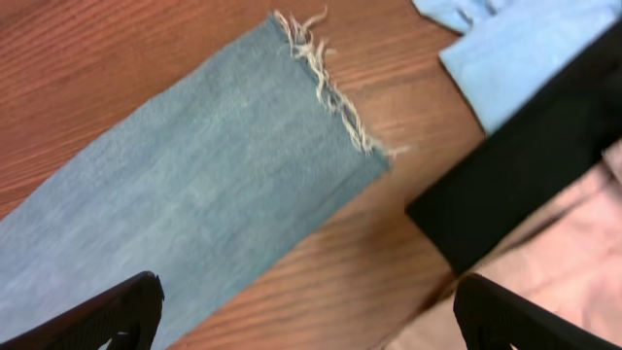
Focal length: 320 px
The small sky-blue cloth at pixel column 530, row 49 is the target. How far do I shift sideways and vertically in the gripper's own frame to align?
Right by 13.4 cm / up by 6.1 cm.
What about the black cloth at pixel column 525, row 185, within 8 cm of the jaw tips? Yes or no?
No.
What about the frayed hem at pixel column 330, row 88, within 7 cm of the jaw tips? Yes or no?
No.
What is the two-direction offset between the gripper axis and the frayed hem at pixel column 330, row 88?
Right by 1.6 cm / up by 3.1 cm.
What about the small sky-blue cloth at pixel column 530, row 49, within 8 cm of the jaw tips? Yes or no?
No.
